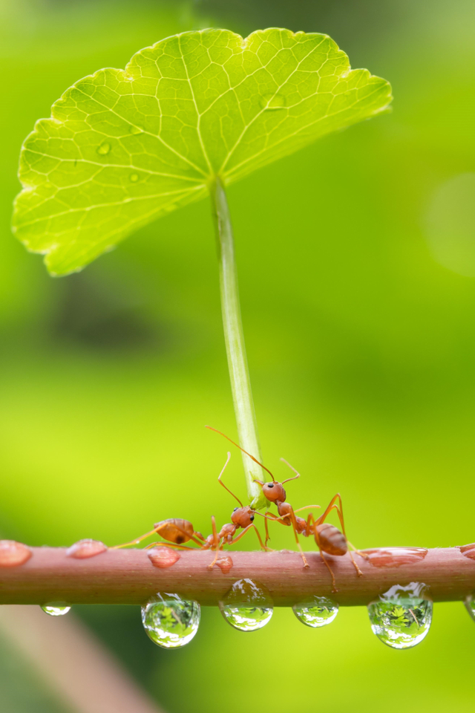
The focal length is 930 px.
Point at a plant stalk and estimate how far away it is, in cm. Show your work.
Position in the image: (236, 344)
Edges: (216, 179), (256, 506)
Apparent size = √((256 − 216)² + (506 − 179)²) = 329 px
Actual size ≈ 2.6 cm
Depth = focal length × actual size / apparent size = 930 × 2.6 / 329 = 7.3 cm
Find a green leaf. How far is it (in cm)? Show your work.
Position in the image: (177, 133)
Edges: (16, 207), (346, 56)
Apparent size = √((346 − 16)² + (207 − 56)²) = 363 px
Actual size ≈ 3.1 cm
Depth = focal length × actual size / apparent size = 930 × 3.1 / 363 = 7.9 cm
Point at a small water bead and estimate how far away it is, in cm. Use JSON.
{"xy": [401, 616], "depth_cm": 6.1}
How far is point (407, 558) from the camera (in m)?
0.060
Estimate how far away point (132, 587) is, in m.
0.059
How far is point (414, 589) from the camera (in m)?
0.060
